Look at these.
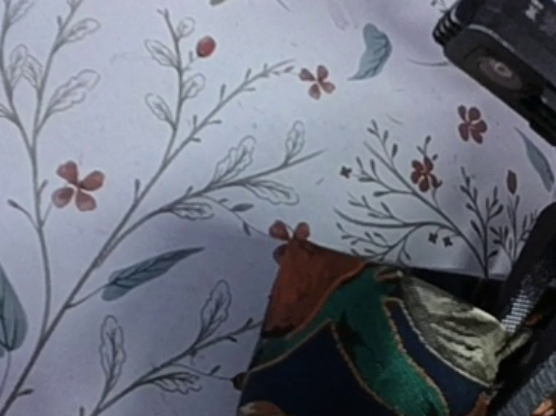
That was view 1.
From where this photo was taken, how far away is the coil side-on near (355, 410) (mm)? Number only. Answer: 96
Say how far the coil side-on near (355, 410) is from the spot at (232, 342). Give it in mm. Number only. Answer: 51
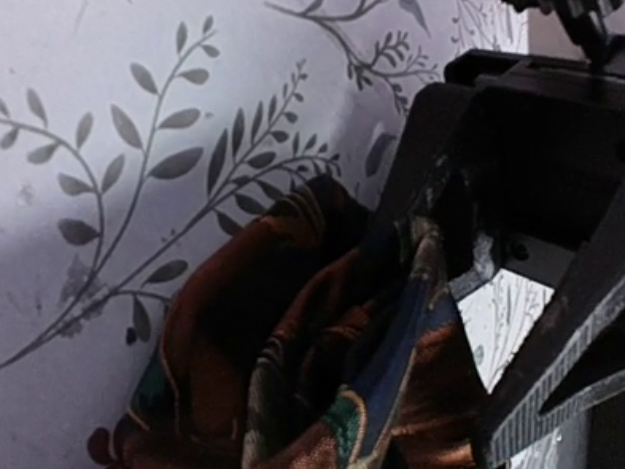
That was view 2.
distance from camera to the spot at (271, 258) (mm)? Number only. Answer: 108
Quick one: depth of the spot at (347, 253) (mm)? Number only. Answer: 126
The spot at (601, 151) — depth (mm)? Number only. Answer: 120
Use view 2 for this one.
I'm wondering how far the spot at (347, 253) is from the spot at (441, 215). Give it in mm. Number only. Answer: 33
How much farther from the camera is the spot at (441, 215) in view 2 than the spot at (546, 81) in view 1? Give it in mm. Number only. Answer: 25
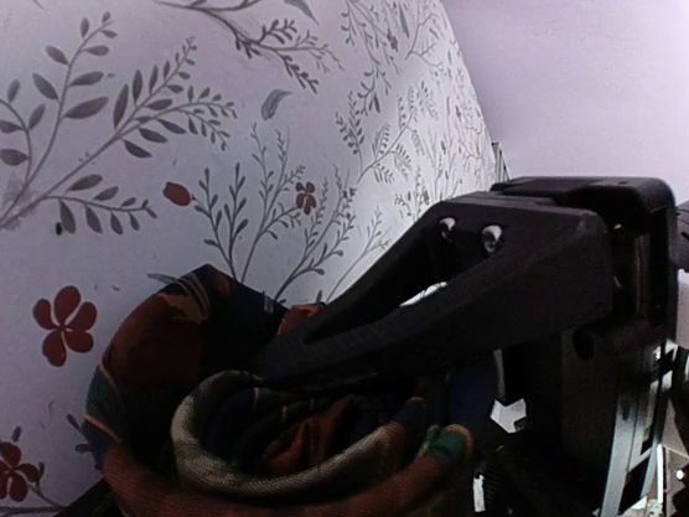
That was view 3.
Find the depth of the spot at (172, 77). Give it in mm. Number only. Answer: 111
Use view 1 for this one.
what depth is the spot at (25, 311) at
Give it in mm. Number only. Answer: 119
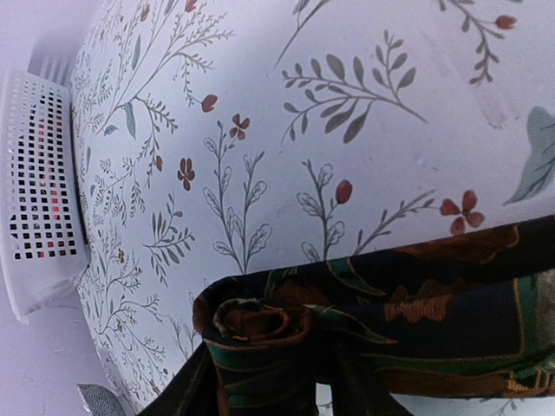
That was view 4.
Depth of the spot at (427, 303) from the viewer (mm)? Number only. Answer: 65
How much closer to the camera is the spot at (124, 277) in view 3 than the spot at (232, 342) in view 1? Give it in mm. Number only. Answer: 44
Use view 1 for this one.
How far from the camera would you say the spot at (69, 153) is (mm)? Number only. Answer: 132
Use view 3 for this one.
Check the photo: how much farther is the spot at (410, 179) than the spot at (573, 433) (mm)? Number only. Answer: 168
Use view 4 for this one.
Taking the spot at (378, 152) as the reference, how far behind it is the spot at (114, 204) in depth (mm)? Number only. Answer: 144
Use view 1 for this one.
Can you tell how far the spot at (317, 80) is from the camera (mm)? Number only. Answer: 168
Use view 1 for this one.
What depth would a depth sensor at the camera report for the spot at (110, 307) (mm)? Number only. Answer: 128
